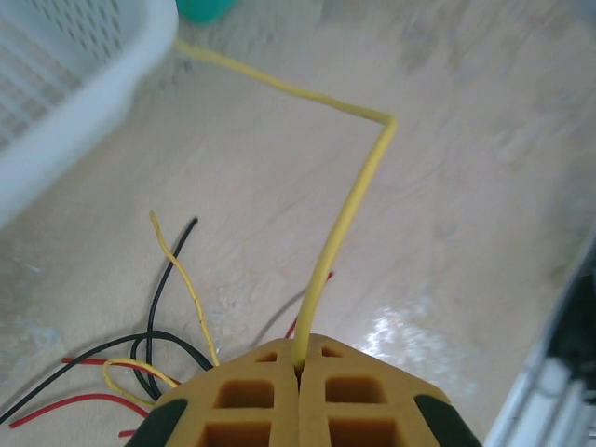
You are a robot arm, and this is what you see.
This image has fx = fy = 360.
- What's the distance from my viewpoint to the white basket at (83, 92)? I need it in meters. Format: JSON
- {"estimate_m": 0.160}
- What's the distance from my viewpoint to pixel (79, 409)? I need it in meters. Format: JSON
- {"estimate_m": 0.225}
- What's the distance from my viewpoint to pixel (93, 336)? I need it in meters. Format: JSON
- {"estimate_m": 0.235}
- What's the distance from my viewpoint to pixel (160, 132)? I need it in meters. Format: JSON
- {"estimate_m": 0.271}
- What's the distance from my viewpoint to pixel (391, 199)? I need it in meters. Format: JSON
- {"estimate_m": 0.304}
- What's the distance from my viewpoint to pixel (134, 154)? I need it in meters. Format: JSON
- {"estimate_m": 0.263}
